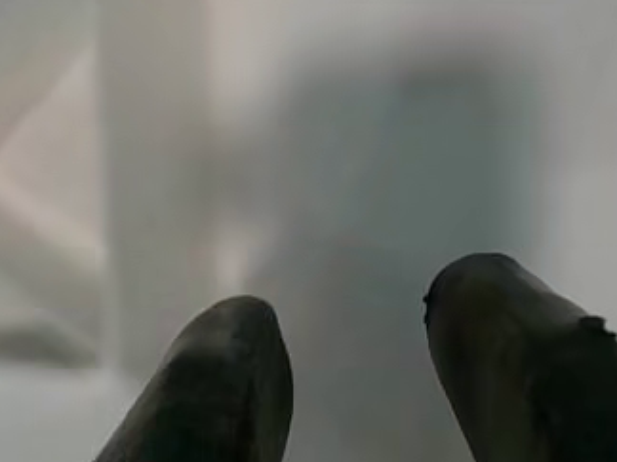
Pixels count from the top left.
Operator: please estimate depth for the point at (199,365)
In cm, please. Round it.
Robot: 7
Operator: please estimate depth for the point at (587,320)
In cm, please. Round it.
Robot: 8
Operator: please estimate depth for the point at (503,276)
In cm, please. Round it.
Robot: 9
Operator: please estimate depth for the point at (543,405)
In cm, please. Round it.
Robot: 7
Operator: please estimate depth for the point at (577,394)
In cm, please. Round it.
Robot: 7
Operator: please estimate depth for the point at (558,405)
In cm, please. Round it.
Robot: 7
